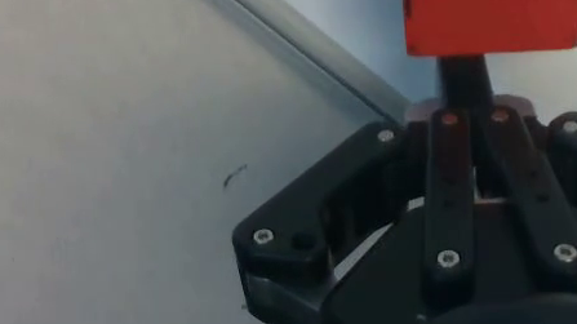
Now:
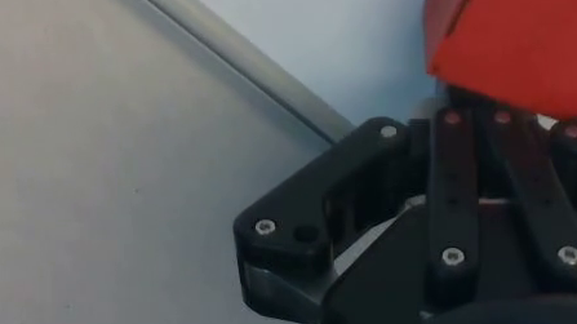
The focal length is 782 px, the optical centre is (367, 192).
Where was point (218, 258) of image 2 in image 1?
[204, 188]
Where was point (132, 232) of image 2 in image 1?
[116, 161]
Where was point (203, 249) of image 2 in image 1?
[188, 178]
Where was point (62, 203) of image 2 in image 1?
[45, 131]
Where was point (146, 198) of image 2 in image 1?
[128, 124]
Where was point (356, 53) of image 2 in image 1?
out of view
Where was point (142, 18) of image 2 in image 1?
out of view
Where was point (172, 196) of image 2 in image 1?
[153, 122]
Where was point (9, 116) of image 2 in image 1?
out of view
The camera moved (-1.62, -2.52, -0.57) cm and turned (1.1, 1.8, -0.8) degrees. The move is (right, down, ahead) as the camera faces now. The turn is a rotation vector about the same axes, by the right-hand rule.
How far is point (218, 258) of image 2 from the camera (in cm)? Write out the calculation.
Same point in image 1: (204, 188)
Lens distortion: small
Without the rotation = (204, 188) rotated by (-1.1, -1.8, 0.8) degrees = (178, 201)
Shift in y = 201 - 258 = -57 px
Pixels from centre = 201 - 192 = 9 px
Depth = (focal length * move down - pixels from centre * move ahead) / shift = (782 * (-2.52) - 9 * (-0.57)) / (-57) = (-1970.64 - (-5.13)) / (-57) = -1965.51 / (-57) = 34.5 cm
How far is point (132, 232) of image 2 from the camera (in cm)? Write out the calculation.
Same point in image 1: (116, 161)
Lens distortion: small
Without the rotation = (116, 161) rotated by (-1.1, -1.8, 0.8) degrees = (89, 172)
Shift in y = 172 - 232 = -60 px
Pixels from centre = 172 - 192 = -20 px
Depth = (focal length * move down - pixels from centre * move ahead) / shift = (782 * (-2.52) - (-20) * (-0.57)) / (-60) = (-1970.64 - 11.4) / (-60) = -1982.04 / (-60) = 33.0 cm
